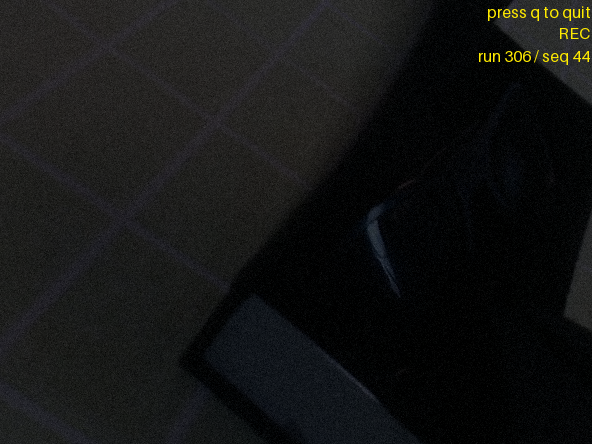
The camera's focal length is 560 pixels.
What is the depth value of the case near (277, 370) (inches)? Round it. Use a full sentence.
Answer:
In this image, the depth of the case near (277, 370) is roughly 4 inches.
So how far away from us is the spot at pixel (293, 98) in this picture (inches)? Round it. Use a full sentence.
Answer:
The spot at pixel (293, 98) lies at roughly 7 inches from the camera.
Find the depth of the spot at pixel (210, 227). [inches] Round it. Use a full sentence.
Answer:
The camera is separated from the spot at pixel (210, 227) by 6 inches.
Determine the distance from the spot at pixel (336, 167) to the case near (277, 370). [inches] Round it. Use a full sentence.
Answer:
Going straight from the spot at pixel (336, 167) to the case near (277, 370) covers 4 inches.
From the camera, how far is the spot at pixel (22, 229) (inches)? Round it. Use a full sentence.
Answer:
The spot at pixel (22, 229) appears at a camera distance of 5 inches.
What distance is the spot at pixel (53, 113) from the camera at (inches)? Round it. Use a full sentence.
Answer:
The camera depth at the spot at pixel (53, 113) is 6 inches.
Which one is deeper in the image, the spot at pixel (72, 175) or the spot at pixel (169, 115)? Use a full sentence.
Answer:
Comparing the spot at pixel (169, 115) with the spot at pixel (72, 175), the object at greater depth is the spot at pixel (169, 115).
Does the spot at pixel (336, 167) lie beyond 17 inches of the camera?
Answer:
no
